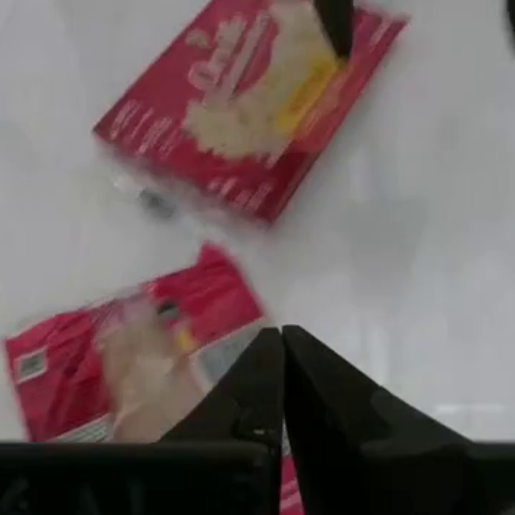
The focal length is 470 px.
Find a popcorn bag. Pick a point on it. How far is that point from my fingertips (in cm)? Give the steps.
Where the fingertips would meet: at (277, 343), depth ≈ 10.9 cm
Popcorn bag: at (118, 362), depth ≈ 18.7 cm
Forward = object depth - fingertip depth = 18.7 - 10.9 = 7.8 cm
Right of the fingertips ≈ -5.6 cm
Down from the fingertips ≈ 2.1 cm
Total distance = √(forward² + right² + down²) = √(7.8² + (-5.6)² + 2.1²) = 9.8 cm
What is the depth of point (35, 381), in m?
0.18
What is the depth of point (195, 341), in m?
0.20
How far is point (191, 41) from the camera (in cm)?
25.8
